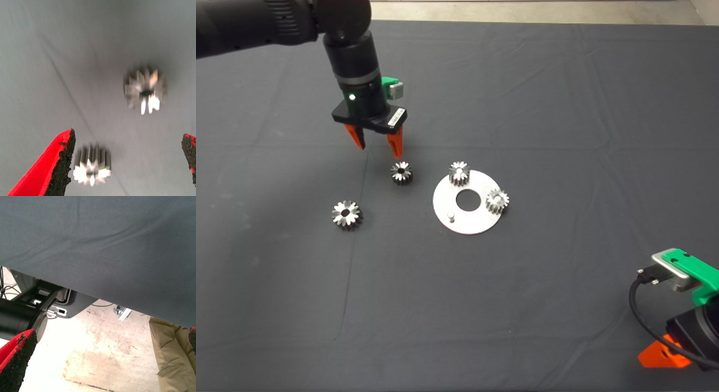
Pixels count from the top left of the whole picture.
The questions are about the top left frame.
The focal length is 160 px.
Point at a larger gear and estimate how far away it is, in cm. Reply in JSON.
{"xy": [91, 167], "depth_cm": 20.7}
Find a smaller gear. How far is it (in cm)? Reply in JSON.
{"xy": [145, 90], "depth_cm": 18.2}
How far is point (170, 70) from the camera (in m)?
0.171
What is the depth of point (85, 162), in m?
0.209
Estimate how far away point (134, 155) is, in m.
0.242
